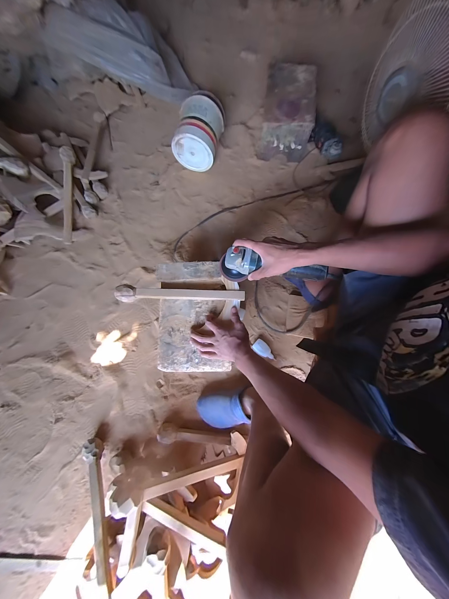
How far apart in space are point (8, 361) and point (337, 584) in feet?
3.33

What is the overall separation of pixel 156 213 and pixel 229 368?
2.335ft

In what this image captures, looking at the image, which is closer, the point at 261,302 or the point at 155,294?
the point at 155,294

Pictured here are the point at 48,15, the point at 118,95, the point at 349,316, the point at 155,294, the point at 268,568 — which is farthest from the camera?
the point at 118,95

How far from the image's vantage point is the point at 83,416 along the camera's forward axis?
0.67m

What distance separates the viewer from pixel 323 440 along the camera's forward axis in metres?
0.25

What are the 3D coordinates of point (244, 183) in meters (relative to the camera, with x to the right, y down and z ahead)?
(0.091, -0.524, 0.887)

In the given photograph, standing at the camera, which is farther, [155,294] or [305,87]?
[305,87]

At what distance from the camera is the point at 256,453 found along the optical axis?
1.190 ft

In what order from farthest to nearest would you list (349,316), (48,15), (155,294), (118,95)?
(118,95)
(48,15)
(155,294)
(349,316)

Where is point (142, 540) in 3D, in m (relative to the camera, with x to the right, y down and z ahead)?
(-0.199, 0.579, 0.474)

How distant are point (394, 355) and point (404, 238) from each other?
203 millimetres

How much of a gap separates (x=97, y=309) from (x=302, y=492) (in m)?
0.80

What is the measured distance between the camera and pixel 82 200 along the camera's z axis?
825 mm

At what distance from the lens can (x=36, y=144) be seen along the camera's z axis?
2.669ft

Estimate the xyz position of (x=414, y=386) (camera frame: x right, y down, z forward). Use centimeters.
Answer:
(22.4, 10.3, 23.2)

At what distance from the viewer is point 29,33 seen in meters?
0.69

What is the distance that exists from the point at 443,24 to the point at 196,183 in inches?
29.67

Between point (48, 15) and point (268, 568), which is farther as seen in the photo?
point (48, 15)

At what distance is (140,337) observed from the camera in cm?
73.3

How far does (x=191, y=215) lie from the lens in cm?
85.9

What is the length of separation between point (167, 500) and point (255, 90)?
5.477 ft

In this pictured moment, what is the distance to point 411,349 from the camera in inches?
10.40
